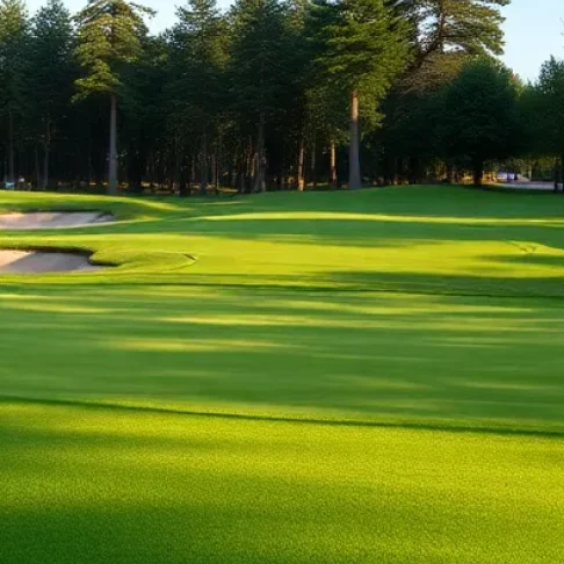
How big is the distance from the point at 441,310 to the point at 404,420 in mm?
11042

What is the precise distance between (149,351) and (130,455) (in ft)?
17.0

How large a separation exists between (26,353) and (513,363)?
5.14 m

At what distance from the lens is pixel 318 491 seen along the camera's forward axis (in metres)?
5.95

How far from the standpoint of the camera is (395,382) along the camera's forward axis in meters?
10.2

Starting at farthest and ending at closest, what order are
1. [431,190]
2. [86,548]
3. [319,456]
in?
1. [431,190]
2. [319,456]
3. [86,548]

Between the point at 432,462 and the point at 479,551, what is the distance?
178 centimetres

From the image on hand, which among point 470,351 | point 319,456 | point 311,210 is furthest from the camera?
point 311,210

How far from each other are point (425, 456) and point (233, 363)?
14.2 ft

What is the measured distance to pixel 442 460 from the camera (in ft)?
22.6

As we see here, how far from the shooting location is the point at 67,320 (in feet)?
47.6

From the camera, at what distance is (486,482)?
6348mm

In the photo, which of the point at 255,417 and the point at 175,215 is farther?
the point at 175,215

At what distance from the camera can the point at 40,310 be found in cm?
1613

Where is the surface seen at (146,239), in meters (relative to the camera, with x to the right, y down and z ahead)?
(-4.61, -1.44, 36.60)

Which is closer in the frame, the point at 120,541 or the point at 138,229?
the point at 120,541

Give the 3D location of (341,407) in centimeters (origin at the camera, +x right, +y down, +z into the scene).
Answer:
(47, 100, 881)

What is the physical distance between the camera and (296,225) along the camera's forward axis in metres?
44.2

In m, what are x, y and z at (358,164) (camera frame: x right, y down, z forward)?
(5.15, -8.08, 74.51)

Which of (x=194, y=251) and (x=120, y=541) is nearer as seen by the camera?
(x=120, y=541)

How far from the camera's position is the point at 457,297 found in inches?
906

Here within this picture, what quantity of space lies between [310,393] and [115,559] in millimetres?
4819

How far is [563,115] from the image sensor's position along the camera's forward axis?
70.0 meters
